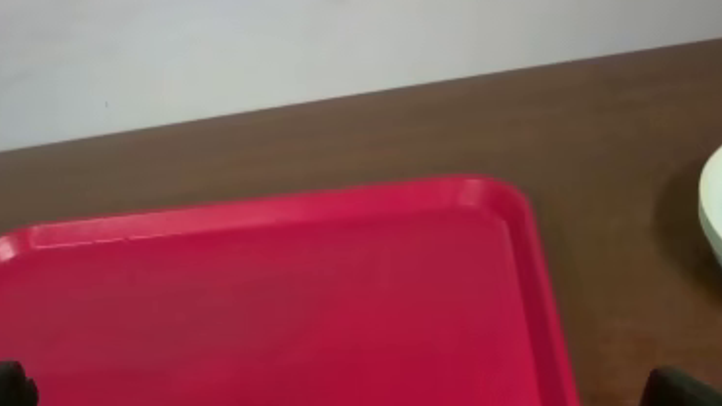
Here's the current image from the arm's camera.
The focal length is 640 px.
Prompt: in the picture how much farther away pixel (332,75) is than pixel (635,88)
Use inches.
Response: The extra depth of pixel (332,75) over pixel (635,88) is 3.4 inches.

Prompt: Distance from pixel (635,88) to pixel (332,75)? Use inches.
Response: Pixel (332,75) and pixel (635,88) sit about 10.7 inches from each other.

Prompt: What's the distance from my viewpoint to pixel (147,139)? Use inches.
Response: The estimated depth of pixel (147,139) from the camera is 25.1 inches.

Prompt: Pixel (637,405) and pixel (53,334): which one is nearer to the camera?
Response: Of pixel (637,405) and pixel (53,334), the shallower in depth is pixel (637,405).

